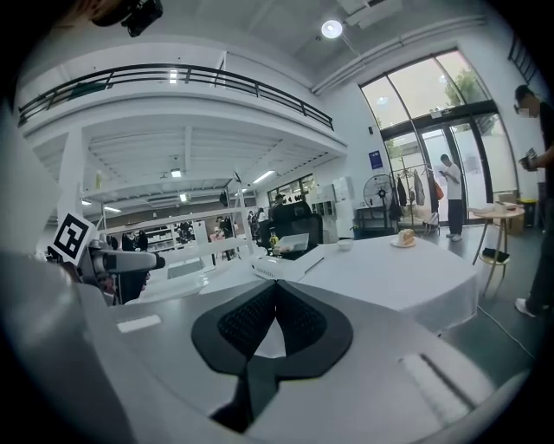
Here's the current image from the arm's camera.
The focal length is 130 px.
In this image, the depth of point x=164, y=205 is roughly 425 centimetres.
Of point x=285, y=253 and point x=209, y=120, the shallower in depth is point x=285, y=253.
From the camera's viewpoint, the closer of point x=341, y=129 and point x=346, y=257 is point x=346, y=257.
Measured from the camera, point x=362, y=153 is 291 centimetres away.
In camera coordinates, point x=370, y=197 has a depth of 290 centimetres.
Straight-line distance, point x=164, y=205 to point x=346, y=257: 614 centimetres.
